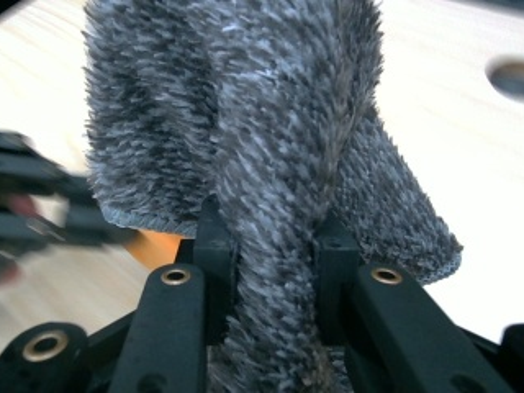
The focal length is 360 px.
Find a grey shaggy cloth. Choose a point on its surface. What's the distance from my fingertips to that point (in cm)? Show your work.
Where the fingertips would meet: at (258, 217), depth ≈ 11.2 cm
Grey shaggy cloth: at (231, 82), depth ≈ 7.6 cm
Ahead = object depth - fingertip depth = 7.6 - 11.2 = -3.6 cm
Right of the fingertips ≈ -0.9 cm
Down from the fingertips ≈ -3.1 cm
Total distance = √(ahead² + right² + down²) = √((-3.6)² + (-0.9)² + (-3.1)²) = 4.8 cm
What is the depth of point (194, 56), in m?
0.083
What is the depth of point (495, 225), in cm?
23.8
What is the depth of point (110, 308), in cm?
24.2
